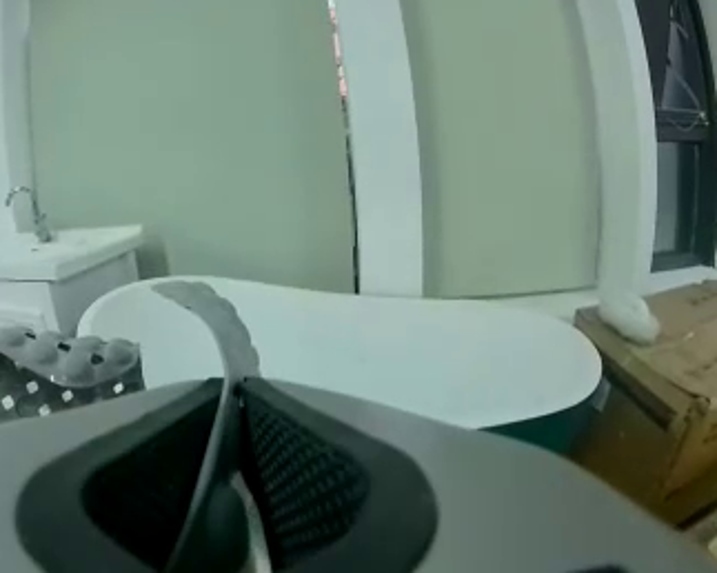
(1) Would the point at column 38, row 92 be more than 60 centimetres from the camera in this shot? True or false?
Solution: true
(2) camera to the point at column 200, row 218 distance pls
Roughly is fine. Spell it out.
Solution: one hundred twenty-six centimetres
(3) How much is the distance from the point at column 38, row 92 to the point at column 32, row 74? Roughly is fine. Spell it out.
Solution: thirteen centimetres
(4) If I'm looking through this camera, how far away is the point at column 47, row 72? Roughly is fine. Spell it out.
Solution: ninety-two centimetres
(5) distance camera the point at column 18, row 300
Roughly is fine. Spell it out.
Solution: sixty-seven centimetres
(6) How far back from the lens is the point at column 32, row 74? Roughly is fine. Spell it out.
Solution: ninety-one centimetres
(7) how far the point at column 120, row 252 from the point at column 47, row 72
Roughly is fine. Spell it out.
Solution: one hundred twelve centimetres
